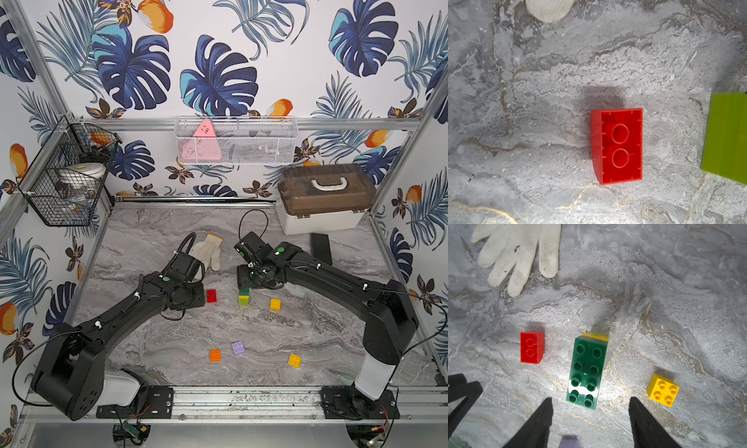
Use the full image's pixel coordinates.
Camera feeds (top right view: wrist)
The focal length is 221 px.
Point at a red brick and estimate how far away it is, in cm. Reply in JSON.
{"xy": [618, 145], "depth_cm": 15.5}
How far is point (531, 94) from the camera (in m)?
0.155
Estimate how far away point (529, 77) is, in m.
0.153
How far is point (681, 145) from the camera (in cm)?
19.1
